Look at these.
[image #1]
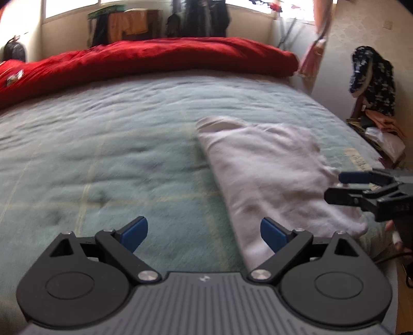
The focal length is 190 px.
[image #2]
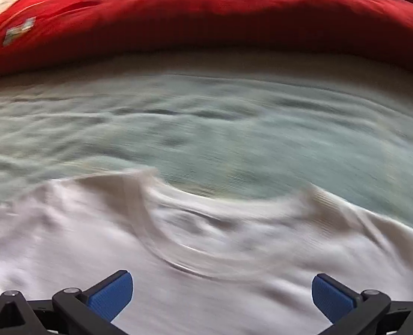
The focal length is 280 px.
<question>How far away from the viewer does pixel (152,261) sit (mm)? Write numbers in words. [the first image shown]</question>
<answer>one hundred seventy-three millimetres</answer>
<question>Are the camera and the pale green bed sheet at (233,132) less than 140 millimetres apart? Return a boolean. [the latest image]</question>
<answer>false</answer>
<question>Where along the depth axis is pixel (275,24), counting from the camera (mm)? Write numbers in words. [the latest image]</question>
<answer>four hundred five millimetres</answer>
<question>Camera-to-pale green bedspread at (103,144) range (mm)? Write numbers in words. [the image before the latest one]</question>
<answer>three hundred two millimetres</answer>
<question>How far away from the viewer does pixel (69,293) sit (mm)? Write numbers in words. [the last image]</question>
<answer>eighty-three millimetres</answer>
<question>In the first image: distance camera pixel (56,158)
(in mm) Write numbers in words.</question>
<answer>two hundred sixty-five millimetres</answer>
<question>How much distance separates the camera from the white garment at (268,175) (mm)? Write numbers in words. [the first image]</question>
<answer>two hundred thirty-six millimetres</answer>
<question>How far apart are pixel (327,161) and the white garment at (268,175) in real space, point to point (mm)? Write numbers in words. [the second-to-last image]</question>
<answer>two hundred ten millimetres</answer>
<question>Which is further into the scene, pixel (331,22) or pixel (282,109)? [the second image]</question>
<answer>pixel (331,22)</answer>
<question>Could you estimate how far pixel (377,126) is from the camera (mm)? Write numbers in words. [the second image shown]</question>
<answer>two hundred eighty-six millimetres</answer>
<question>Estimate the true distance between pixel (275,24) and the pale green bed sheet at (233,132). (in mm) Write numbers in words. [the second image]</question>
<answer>two hundred forty-one millimetres</answer>
